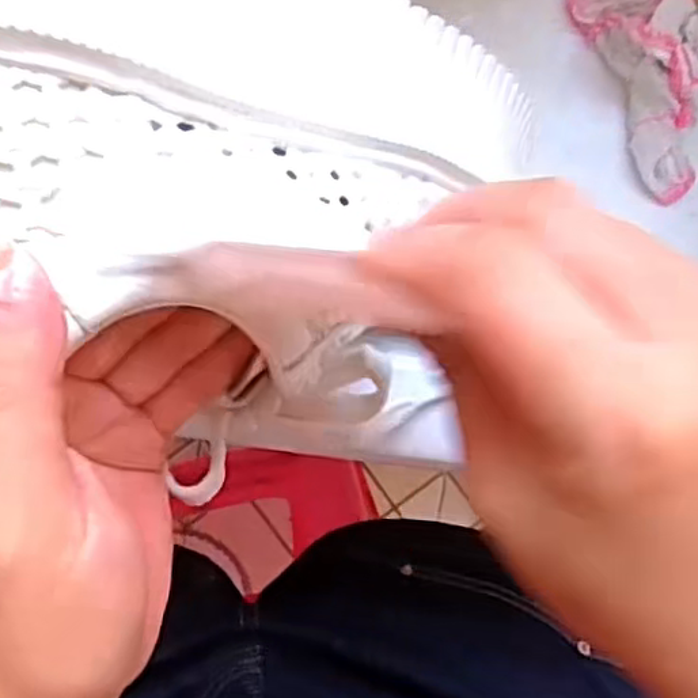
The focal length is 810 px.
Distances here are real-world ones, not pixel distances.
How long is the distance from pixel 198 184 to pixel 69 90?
0.108ft

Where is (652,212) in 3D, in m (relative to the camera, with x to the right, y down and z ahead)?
(0.166, -0.075, 0.451)

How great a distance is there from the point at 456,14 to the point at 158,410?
0.315m

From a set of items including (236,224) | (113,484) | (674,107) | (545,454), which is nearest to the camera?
(545,454)

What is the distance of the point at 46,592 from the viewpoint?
0.508ft

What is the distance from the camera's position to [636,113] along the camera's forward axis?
43.7cm

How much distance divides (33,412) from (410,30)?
0.155 metres

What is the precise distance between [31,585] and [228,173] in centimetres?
9.9

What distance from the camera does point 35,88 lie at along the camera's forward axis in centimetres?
16.0

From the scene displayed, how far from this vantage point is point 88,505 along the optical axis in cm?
16.6

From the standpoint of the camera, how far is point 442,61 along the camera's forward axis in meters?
0.250

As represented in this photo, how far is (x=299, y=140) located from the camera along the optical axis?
0.212 meters

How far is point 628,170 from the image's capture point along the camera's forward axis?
1.462ft

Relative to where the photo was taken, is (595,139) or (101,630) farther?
(595,139)

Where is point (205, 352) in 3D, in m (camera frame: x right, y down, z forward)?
(-0.037, 0.001, 0.211)

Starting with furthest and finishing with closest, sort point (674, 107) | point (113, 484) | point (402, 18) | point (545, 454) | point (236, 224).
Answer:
point (674, 107) → point (402, 18) → point (113, 484) → point (236, 224) → point (545, 454)

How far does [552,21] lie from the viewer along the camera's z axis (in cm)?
43.6

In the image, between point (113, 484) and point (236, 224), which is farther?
point (113, 484)

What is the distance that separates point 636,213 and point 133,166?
349 millimetres

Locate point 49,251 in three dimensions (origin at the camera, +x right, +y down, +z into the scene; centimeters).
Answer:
(-6.1, -2.0, 16.5)

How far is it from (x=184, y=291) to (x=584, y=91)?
332mm

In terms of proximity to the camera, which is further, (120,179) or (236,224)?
(236,224)

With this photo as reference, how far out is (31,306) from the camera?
15.3cm
